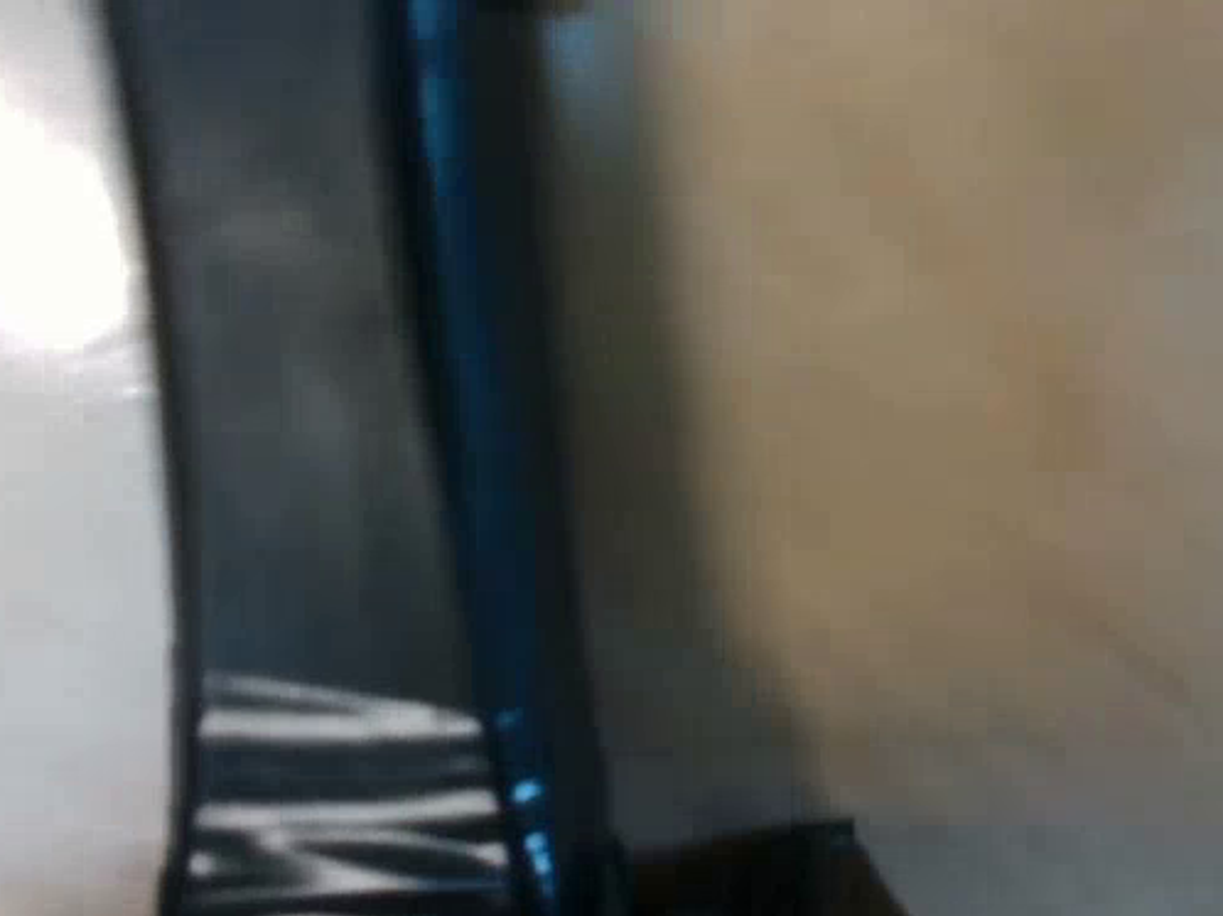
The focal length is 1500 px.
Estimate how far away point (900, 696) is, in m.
0.11
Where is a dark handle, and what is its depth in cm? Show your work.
Location: (345, 615)
Edges: (174, 564), (568, 538)
Apparent size = √((568 − 174)² + (564 − 538)²) = 395 px
Physical size ≈ 2.6 cm
Distance = focal length × physical size ÷ apparent size = 1500 × 2.6 ÷ 395 = 9.9 cm
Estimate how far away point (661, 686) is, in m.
0.11
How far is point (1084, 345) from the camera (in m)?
0.11
